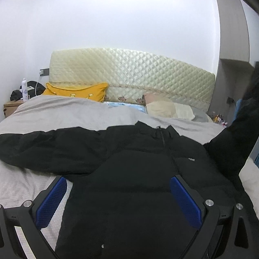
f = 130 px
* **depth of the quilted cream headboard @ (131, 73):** 107.8 cm
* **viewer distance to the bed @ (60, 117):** 62.0 cm
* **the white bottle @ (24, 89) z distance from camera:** 79.9 cm
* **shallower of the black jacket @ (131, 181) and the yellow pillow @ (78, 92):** The black jacket
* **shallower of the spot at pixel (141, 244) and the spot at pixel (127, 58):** The spot at pixel (141, 244)
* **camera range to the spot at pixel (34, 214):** 4.8 cm
